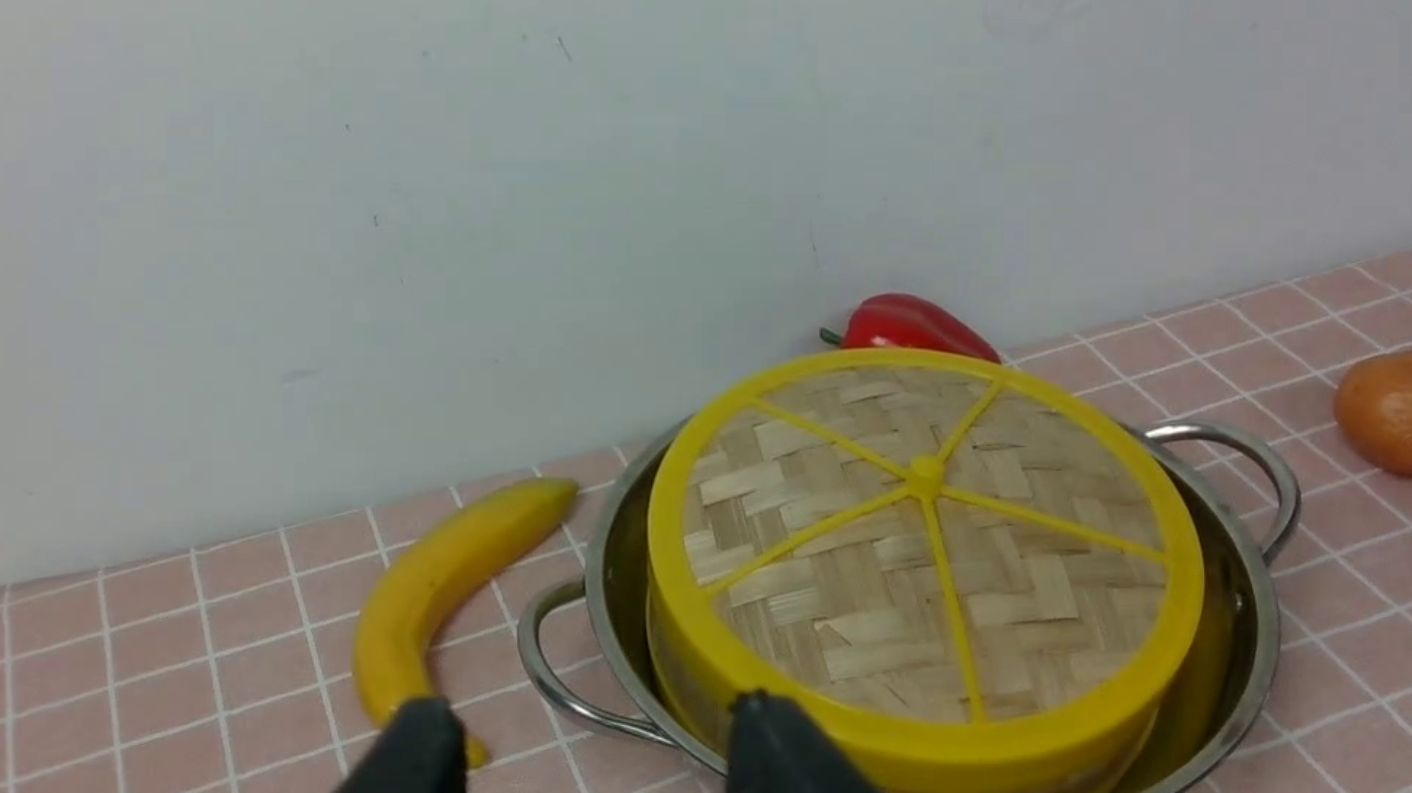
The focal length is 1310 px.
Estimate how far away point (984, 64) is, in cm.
65.2
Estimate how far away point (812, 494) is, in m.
0.529
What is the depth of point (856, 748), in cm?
46.9
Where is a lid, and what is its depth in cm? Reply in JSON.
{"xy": [927, 549], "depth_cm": 51.3}
